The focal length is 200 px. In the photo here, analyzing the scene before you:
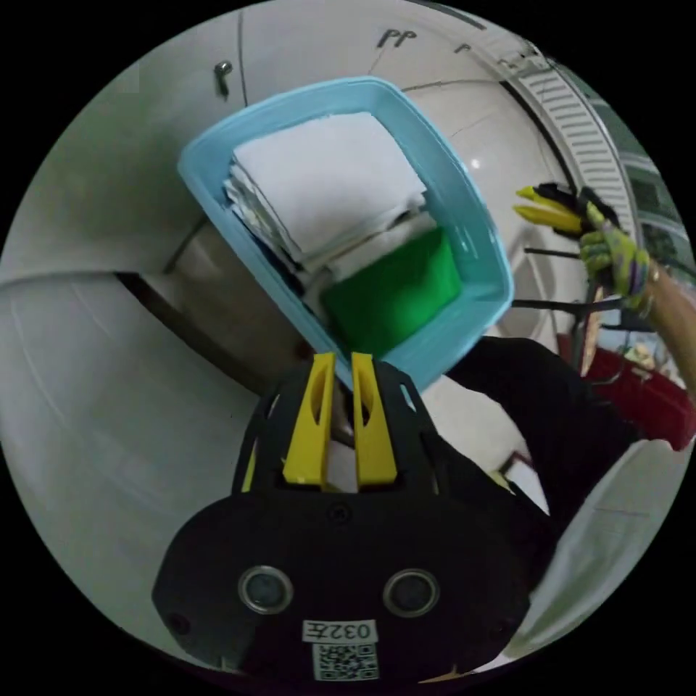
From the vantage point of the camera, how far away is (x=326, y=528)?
4.3 cm

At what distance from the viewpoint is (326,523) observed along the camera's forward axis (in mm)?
44
